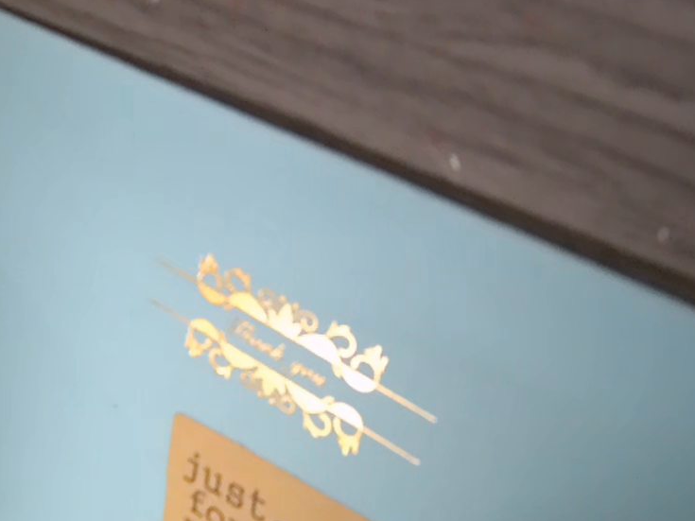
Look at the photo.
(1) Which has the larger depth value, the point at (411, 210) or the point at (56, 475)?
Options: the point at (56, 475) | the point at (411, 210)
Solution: the point at (56, 475)
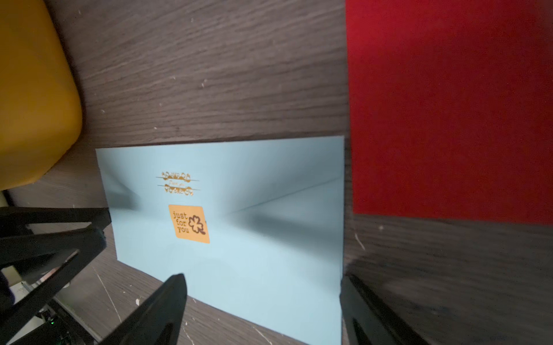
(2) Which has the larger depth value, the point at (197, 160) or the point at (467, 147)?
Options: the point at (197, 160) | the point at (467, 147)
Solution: the point at (197, 160)
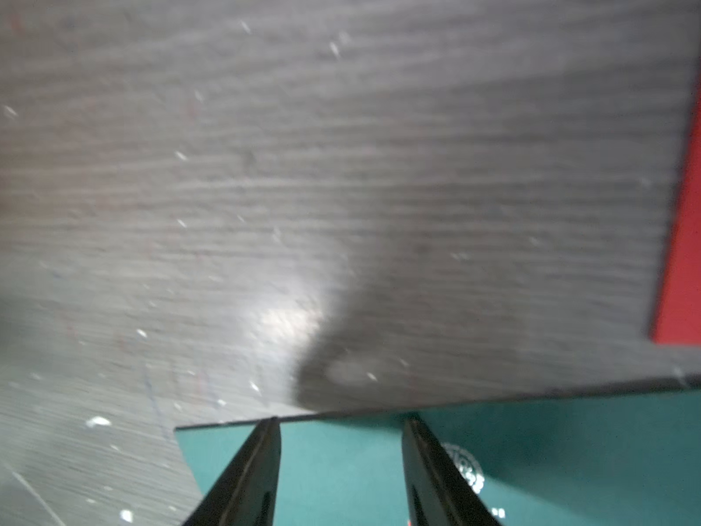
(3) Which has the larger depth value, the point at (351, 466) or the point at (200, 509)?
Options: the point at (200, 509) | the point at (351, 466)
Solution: the point at (351, 466)
